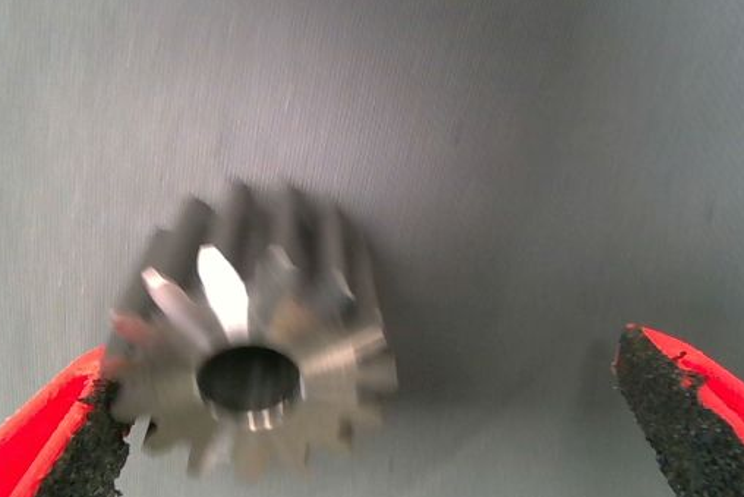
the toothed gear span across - 4.0 cm.
